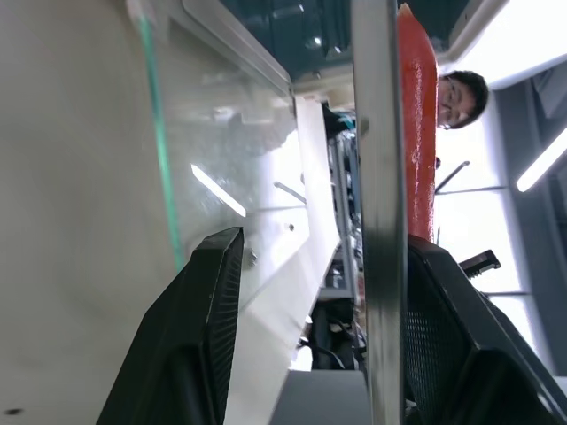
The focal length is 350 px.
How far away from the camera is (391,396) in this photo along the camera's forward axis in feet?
0.24

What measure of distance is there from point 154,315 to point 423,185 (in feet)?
0.26

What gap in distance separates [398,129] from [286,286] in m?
0.28

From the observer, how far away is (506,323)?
61 mm

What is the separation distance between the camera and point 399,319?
67 millimetres

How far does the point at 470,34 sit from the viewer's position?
0.989 ft

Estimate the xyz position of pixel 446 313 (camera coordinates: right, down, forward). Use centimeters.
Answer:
(2.9, 1.8, 6.2)

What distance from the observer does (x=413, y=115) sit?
3.82 inches

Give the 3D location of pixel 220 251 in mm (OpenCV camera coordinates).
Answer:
(-14, 9, 79)

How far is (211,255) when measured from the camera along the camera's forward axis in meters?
0.08

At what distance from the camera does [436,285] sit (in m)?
0.07

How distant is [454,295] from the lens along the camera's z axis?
64 millimetres

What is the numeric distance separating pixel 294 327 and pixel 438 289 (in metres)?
0.30

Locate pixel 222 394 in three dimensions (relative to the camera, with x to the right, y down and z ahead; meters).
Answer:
(-0.012, 0.037, 0.071)

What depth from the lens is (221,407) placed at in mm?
69
